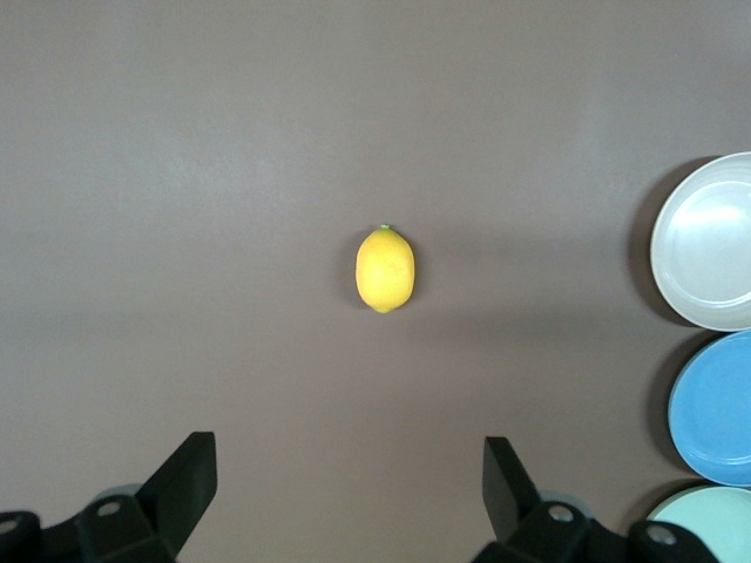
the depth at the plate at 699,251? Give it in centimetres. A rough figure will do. 51 cm
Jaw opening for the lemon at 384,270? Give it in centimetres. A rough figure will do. 6 cm
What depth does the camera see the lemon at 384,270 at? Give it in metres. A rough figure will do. 0.46 m
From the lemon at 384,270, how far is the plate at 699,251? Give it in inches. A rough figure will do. 14 in
